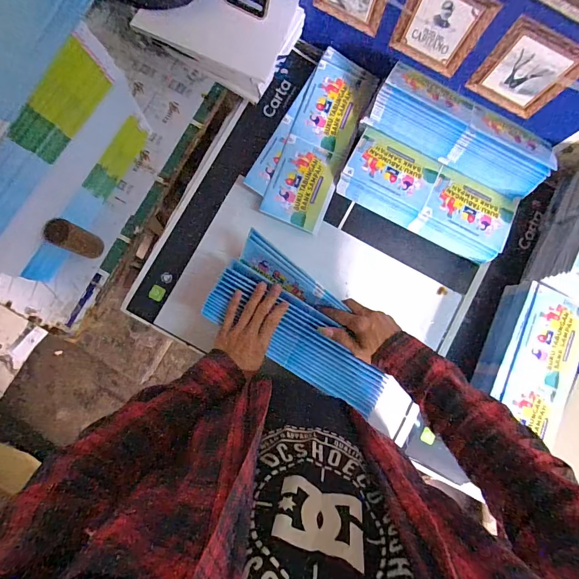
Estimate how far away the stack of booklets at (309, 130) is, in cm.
67.3
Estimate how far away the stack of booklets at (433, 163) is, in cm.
62.2
